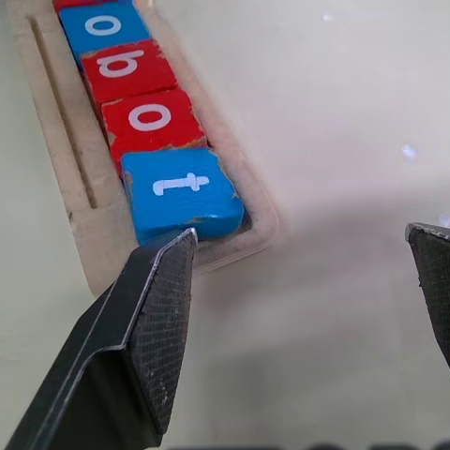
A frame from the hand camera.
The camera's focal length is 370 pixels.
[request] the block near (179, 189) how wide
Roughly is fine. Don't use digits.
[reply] three centimetres
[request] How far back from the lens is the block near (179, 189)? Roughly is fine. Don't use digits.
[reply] eleven centimetres
